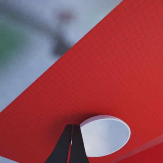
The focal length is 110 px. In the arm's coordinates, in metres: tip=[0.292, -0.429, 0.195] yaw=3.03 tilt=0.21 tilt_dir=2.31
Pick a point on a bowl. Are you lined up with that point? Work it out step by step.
Bowl: at (104, 135)
Where the gripper would land: (70, 81)
Gap right in the picture ≈ 0.081 m
Gap up in the picture ≈ -0.160 m
Picture right, in the arm's axes = (cos(yaw), sin(yaw)) = (cos(3.03), sin(3.03)) = (-0.994, 0.111)
Picture up, in the arm's axes = (-sin(yaw), cos(yaw)) = (-0.111, -0.994)
Move = gap right * picture right + gap up * picture up = 0.081 * (-0.994, 0.111) + (-0.160) * (-0.111, -0.994) = (-0.063, 0.168) m
Target = tip + move = (0.292, -0.429) + (-0.063, 0.168) = (0.229, -0.261) m
Length of the move = sqrt((-0.063)^2 + 0.168^2) = 0.179 m
Lined up (within 0.02 m)? 0.179 >= 0.02, so no
